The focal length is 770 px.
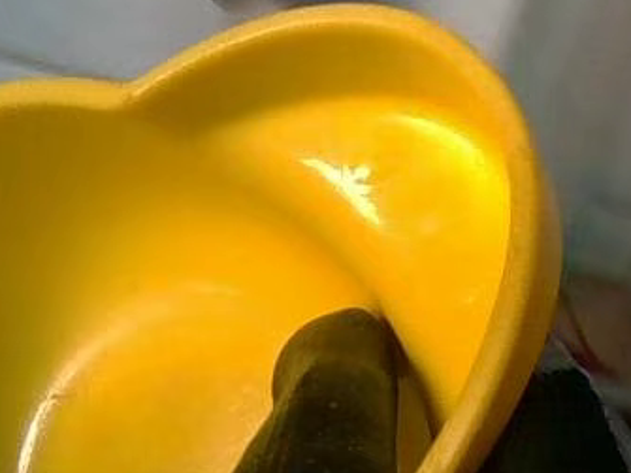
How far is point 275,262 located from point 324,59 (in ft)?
0.124

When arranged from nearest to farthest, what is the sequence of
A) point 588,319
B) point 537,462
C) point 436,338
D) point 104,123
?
point 537,462, point 436,338, point 104,123, point 588,319

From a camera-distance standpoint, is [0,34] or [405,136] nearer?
[405,136]

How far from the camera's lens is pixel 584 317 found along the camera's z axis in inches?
12.86

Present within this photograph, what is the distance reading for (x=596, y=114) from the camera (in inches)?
10.91

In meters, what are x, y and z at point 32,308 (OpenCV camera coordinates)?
(-0.050, 0.013, 0.134)

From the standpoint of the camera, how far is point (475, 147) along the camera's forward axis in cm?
8.6

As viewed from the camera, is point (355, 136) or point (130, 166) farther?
point (130, 166)

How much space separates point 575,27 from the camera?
269 mm

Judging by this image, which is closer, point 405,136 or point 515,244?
point 515,244

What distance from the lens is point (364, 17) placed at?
84mm

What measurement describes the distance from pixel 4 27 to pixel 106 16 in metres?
0.046

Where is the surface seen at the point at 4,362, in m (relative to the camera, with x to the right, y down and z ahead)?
(-0.055, 0.023, 0.135)

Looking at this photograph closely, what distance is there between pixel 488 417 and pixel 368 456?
1.1 cm

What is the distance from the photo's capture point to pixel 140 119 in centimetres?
10.9

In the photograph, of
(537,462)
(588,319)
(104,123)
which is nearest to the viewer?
(537,462)

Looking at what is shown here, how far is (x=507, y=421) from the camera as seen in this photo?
0.065 m

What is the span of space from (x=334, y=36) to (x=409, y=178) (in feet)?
0.061

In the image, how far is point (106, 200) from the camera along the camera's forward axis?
4.86 inches

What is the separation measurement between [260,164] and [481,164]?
0.109 ft

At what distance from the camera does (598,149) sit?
28.3 centimetres

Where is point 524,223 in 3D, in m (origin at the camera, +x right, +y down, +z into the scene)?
(0.018, -0.001, 0.066)
